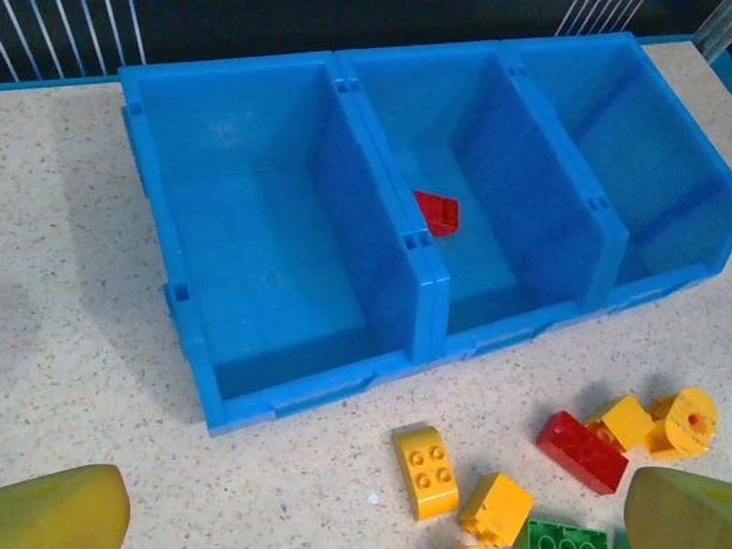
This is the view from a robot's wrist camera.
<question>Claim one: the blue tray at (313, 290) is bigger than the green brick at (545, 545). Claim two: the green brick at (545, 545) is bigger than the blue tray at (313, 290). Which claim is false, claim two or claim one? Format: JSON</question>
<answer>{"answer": "claim two"}</answer>
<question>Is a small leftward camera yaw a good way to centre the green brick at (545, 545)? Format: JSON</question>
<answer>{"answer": "no"}</answer>
